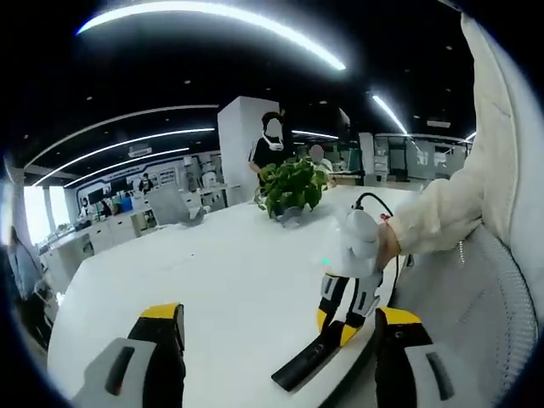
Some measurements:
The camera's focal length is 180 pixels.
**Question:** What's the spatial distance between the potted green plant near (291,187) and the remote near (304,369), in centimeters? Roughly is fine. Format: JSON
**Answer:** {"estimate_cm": 73}

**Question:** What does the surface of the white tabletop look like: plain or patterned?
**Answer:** Plain

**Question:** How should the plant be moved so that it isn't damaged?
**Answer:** Lift it by its pot, not the leaves.

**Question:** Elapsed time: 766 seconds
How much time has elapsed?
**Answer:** The elapsed time is 766 seconds.

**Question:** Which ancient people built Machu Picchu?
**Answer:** The Inca

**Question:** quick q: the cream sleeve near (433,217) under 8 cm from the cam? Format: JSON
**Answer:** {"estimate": false}

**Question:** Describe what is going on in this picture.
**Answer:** In an office with a dark ceiling and bright strip lights, a person's hand holds a gripping tool by a dark, bar-shaped object on a white table, with a leafy plant and other people further back.

